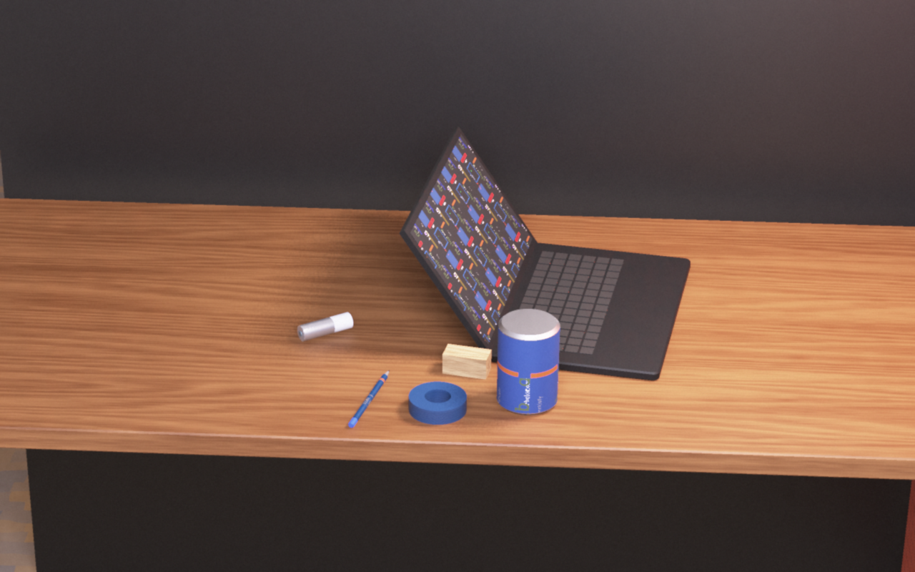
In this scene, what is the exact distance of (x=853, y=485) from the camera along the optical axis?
144.86 inches

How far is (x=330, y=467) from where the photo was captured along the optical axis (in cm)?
371.0

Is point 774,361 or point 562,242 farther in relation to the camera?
point 562,242

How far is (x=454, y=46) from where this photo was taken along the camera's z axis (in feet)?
11.076

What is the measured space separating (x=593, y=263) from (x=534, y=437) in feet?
1.425

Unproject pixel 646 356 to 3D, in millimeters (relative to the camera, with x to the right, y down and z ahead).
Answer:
(236, 88, 3029)

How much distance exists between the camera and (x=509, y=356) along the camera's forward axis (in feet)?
9.484

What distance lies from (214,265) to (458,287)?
398 millimetres

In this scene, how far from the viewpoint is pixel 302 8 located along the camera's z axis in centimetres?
336.1

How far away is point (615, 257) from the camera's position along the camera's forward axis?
10.717 feet

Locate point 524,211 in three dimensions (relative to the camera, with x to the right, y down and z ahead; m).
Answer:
(0.096, -0.106, 3.491)

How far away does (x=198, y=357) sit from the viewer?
303.9 cm

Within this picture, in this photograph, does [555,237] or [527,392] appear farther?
[555,237]

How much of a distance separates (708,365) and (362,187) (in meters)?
0.679

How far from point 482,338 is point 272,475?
79.4 centimetres

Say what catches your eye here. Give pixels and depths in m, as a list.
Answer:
- block (467,361): 2.993 m
- battery (324,327): 3.079 m

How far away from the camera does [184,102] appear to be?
11.274 feet
